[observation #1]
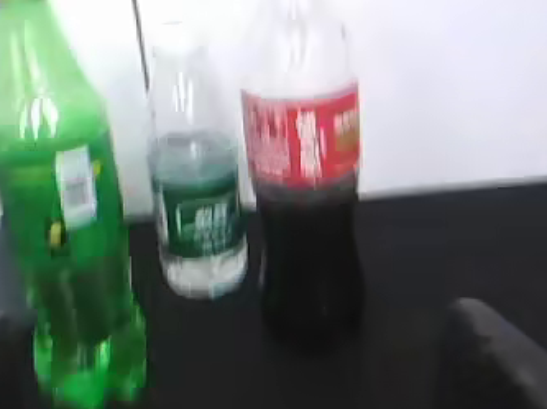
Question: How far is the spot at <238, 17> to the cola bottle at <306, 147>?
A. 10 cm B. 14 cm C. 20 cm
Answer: C

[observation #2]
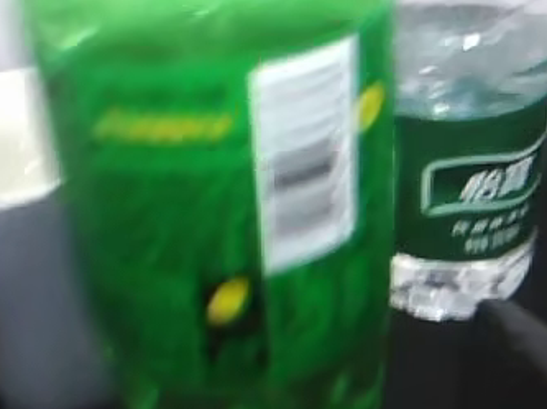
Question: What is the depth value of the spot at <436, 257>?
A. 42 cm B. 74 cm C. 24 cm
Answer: C

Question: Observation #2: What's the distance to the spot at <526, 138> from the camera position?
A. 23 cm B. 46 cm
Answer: A

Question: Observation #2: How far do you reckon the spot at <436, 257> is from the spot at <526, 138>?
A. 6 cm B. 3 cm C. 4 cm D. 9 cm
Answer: C

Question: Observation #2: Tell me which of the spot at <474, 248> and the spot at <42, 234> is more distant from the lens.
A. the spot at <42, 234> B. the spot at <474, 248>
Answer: B

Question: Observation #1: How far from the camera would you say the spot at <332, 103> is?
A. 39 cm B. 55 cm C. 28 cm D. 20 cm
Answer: A

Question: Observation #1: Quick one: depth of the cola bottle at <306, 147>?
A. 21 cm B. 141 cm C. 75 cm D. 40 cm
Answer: D

